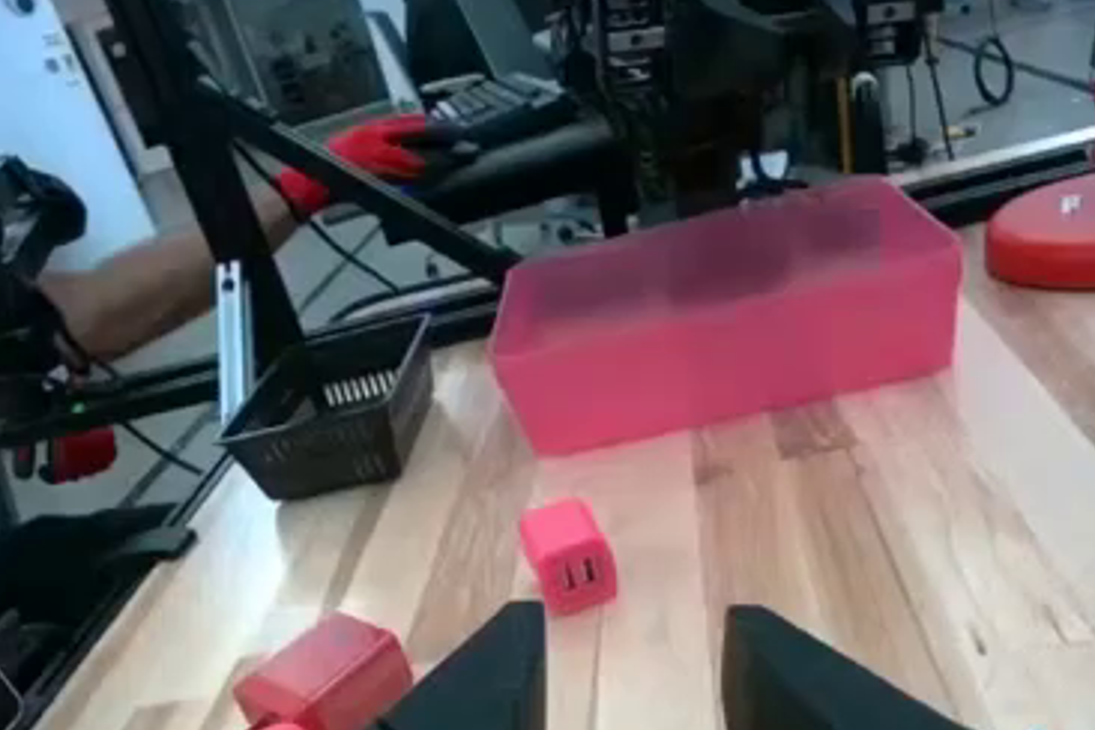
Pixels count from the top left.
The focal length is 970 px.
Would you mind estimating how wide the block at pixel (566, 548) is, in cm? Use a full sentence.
Side to side, the width of the block at pixel (566, 548) is about 3 cm.
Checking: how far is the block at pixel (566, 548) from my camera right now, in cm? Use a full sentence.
The distance between the lens and the block at pixel (566, 548) is 40 cm.
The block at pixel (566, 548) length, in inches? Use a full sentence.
Tip to tip, the block at pixel (566, 548) measures about 2 in.
